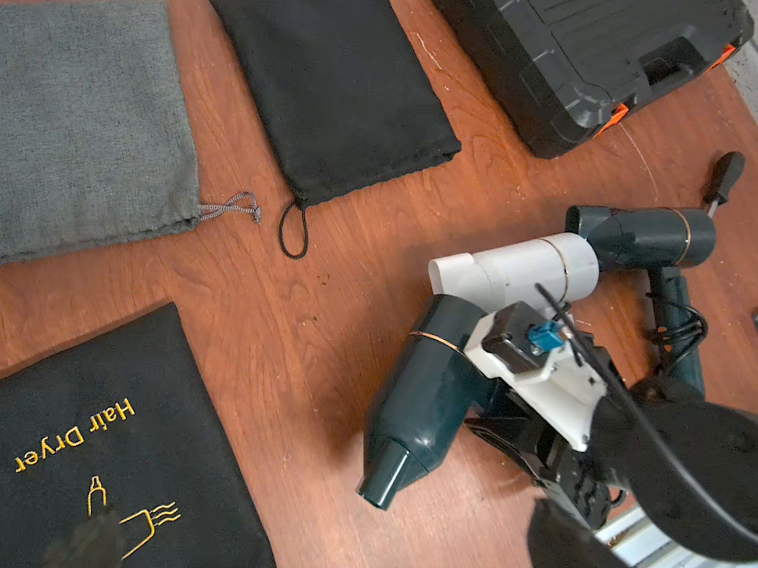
Question: Are the gripper fingertips closer than 30 cm to the black pouch at pixel (348, 104)? Yes or no?
Answer: No.

